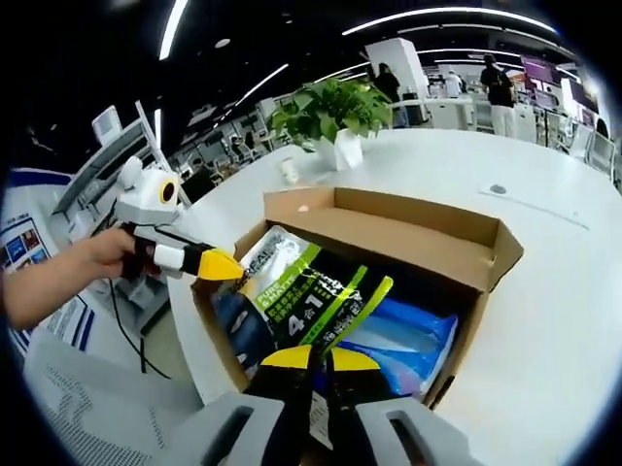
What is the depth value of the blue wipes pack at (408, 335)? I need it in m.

0.124 m

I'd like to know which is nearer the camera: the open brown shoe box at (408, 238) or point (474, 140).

the open brown shoe box at (408, 238)

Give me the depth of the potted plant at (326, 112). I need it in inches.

18.1 in

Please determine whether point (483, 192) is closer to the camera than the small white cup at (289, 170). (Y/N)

Y

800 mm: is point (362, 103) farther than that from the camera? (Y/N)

N

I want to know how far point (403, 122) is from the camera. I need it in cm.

328.0 cm

